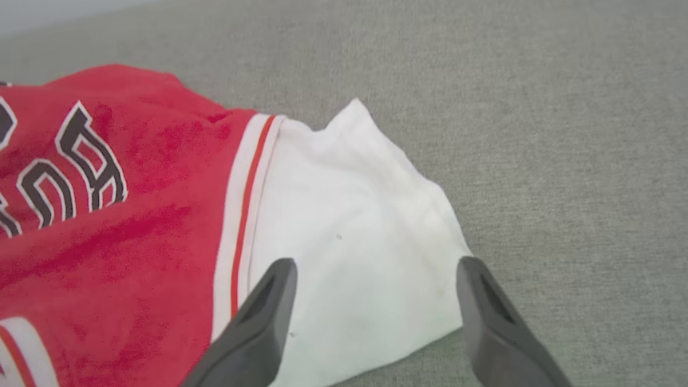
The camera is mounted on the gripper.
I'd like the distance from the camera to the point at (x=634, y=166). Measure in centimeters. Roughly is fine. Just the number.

18

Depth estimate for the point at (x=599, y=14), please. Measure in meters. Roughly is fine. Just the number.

0.24

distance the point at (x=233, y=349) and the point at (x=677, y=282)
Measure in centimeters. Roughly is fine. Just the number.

17

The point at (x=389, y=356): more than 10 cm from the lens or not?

Yep.

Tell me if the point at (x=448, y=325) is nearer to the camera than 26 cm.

Yep.

